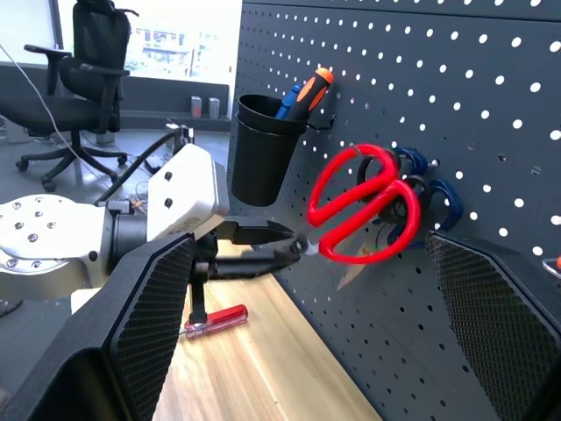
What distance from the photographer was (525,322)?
6.5 cm

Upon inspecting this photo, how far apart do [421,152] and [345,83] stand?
11.6 cm

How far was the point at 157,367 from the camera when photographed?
7.4cm

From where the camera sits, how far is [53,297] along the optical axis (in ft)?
0.691

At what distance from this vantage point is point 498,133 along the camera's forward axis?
21.7 cm

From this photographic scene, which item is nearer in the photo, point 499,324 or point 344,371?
point 499,324

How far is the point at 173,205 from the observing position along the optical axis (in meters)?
0.200

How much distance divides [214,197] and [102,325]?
136 mm

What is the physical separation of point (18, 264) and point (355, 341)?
32.2 centimetres

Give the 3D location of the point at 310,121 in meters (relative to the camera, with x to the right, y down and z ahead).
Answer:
(0.040, -0.102, 0.399)

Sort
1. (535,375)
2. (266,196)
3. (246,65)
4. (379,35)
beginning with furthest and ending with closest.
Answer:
(246,65), (266,196), (379,35), (535,375)

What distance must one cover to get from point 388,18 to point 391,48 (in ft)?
0.080

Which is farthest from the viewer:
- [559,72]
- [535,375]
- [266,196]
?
[266,196]

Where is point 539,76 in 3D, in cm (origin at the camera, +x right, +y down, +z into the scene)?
(14.9, -7.6, 19.3)

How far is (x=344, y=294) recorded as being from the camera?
0.389 meters

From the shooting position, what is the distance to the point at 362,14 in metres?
0.308

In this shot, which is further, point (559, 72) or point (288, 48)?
point (288, 48)

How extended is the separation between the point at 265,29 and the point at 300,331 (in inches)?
16.39

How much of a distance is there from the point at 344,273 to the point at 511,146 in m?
0.215

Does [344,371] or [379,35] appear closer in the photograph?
[379,35]

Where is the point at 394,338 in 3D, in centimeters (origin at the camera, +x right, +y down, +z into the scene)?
(11.2, 12.3, 32.6)

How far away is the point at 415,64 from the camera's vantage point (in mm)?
264

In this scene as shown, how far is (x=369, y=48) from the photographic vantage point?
1.000 feet
